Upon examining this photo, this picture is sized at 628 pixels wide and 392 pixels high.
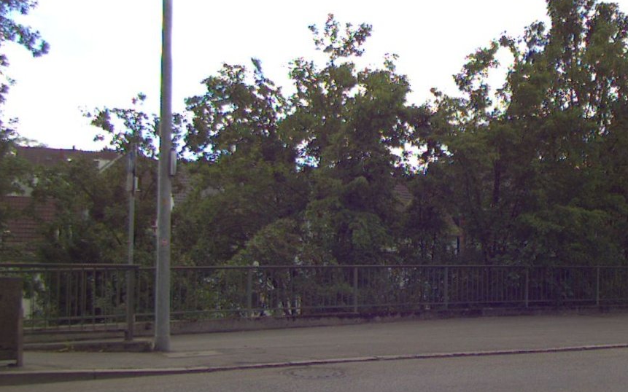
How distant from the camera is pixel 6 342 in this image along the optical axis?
7930mm

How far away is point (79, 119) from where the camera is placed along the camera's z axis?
16797 millimetres

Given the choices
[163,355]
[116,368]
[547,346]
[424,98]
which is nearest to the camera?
[116,368]

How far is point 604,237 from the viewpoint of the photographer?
23160 millimetres

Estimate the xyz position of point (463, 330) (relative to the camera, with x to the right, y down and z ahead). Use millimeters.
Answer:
(2712, 2330, 12641)

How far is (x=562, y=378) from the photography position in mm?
7831

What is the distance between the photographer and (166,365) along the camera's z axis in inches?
324

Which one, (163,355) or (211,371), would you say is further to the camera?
(163,355)

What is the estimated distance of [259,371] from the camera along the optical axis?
26.4 ft

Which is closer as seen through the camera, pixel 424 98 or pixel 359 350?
pixel 359 350

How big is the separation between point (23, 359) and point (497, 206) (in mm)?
13479

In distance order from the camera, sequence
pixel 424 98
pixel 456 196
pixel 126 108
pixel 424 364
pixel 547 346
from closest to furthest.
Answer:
pixel 424 364
pixel 547 346
pixel 126 108
pixel 456 196
pixel 424 98

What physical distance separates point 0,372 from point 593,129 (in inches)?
717

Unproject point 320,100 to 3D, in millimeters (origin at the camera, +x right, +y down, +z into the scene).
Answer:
(307, -3115, 25032)

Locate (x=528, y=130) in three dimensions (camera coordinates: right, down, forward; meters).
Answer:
(6.02, -1.76, 19.72)

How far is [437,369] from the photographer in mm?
8292

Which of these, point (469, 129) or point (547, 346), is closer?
point (547, 346)

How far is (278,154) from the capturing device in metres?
23.9

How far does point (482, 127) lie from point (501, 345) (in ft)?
32.6

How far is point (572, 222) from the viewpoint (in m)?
18.9

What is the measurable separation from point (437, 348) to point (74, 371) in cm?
459

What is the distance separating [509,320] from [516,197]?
514 cm

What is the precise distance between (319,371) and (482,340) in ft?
11.3
